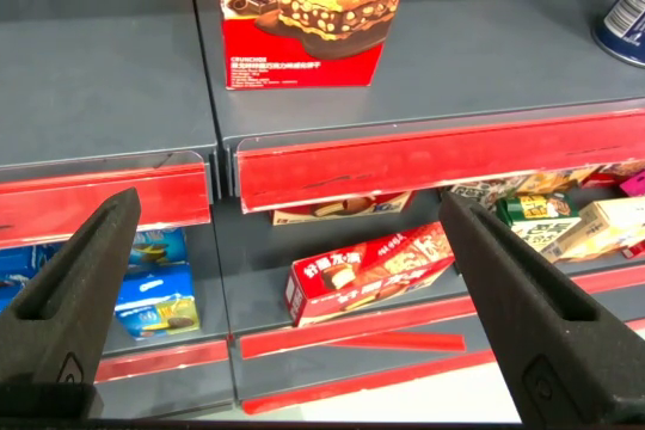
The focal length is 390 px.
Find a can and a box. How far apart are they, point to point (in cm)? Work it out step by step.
Can: pixel (620, 31), depth ≈ 29.7 cm
Box: pixel (299, 42), depth ≈ 23.3 cm
Gap across the image ≈ 25.4 cm
Depth gap = 29.7 - 23.3 = 6.4 cm
Straight-line distance = √(gap across the image² + depth gap²) = √(25.4² + 6.4²) = 26.2 cm
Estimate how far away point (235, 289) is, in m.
0.627
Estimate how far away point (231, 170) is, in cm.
24.0
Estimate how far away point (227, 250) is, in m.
0.662
